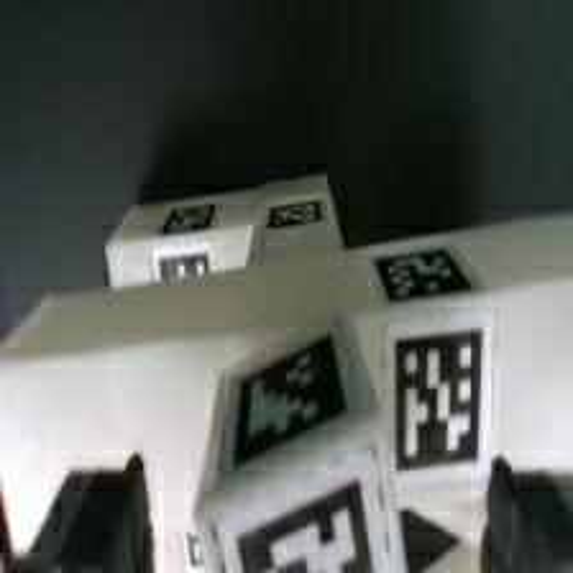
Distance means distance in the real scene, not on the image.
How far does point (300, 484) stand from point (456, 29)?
0.152 meters

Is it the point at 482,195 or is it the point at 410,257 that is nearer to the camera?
the point at 410,257

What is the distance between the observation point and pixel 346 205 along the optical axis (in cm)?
18.9

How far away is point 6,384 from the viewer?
0.098 metres

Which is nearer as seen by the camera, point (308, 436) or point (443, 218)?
point (308, 436)

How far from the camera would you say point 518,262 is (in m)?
0.103

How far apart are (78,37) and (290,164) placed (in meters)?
0.098

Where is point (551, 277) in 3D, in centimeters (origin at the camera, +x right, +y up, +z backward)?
(6.1, 0.1, -9.5)

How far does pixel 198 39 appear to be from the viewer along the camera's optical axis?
177 millimetres

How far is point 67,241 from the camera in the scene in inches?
7.64

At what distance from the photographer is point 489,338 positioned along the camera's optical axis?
0.095 meters

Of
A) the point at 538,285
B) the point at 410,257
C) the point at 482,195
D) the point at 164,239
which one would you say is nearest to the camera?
the point at 538,285

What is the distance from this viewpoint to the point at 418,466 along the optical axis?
0.101 meters

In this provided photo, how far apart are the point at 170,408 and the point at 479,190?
5.96 inches

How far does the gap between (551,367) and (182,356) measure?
3.45 inches

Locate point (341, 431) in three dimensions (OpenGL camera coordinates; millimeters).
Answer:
(8, -14, -66)

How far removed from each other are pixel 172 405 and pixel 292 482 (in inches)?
1.79

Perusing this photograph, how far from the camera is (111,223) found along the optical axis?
0.631 feet

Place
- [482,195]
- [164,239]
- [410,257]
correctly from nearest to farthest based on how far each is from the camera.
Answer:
[410,257] < [164,239] < [482,195]

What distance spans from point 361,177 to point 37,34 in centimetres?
14.8

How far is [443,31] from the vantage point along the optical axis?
0.175 m

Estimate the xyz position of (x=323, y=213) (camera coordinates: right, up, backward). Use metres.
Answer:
(0.012, 0.015, -0.153)

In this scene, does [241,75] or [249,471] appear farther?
[241,75]
